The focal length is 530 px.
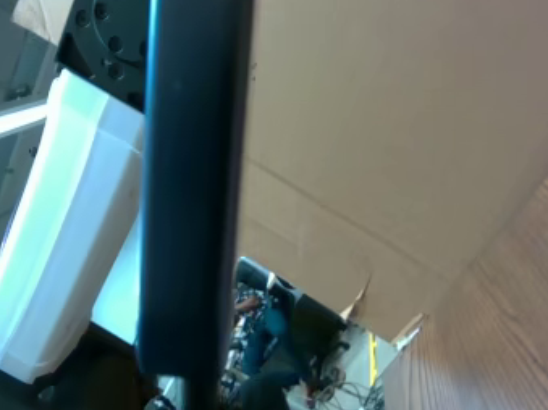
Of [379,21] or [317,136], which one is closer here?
[379,21]

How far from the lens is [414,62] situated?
788mm

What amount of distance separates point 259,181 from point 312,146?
102mm

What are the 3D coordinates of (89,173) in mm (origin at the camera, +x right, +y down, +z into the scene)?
(-86, -15, 237)

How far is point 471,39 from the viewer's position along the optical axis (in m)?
0.775

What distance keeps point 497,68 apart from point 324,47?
24.1 centimetres

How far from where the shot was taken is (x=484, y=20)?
768mm

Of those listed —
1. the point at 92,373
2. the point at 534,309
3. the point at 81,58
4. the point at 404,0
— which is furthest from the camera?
the point at 404,0

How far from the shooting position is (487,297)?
0.755m

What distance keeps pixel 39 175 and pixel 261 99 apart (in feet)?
1.987

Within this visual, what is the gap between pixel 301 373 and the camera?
136.73 inches

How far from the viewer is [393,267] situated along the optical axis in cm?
87.3

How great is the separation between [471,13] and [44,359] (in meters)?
0.719

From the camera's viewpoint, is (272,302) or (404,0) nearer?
(404,0)

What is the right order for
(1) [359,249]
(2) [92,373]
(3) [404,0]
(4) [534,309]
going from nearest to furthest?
(2) [92,373]
(4) [534,309]
(3) [404,0]
(1) [359,249]

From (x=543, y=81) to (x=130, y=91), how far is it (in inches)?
28.16

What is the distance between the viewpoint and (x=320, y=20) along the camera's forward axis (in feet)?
2.576

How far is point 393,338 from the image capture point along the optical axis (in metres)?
0.905

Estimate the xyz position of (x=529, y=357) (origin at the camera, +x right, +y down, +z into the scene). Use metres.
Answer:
(0.277, 0.168, 0.599)

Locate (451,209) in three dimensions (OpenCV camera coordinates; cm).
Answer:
(26.7, 0.8, 83.7)

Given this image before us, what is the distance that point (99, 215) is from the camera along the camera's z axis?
0.245 m

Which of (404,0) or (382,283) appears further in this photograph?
(382,283)

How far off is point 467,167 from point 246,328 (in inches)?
112.75
